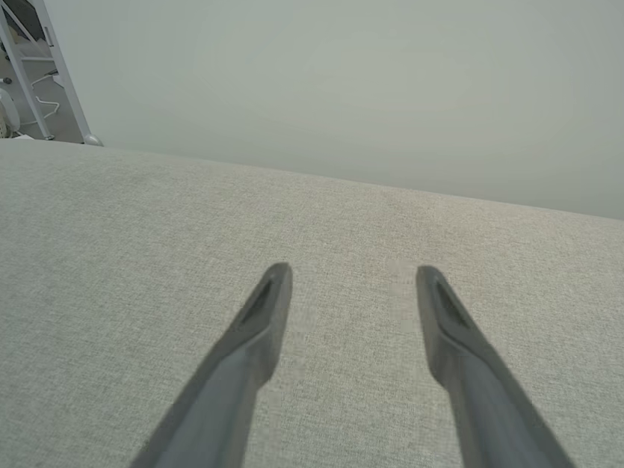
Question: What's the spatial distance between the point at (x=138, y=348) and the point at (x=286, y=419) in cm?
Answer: 10.3 centimetres.

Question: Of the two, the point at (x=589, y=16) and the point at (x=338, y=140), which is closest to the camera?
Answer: The point at (x=589, y=16).

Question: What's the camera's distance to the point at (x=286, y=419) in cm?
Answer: 19.9 centimetres.

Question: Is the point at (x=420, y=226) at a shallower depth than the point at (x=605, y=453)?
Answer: No.

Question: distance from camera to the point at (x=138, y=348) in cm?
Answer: 23.2 centimetres.

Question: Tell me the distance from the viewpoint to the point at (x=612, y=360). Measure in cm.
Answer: 23.1 centimetres.

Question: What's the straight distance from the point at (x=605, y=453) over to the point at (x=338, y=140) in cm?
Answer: 51.4 centimetres.

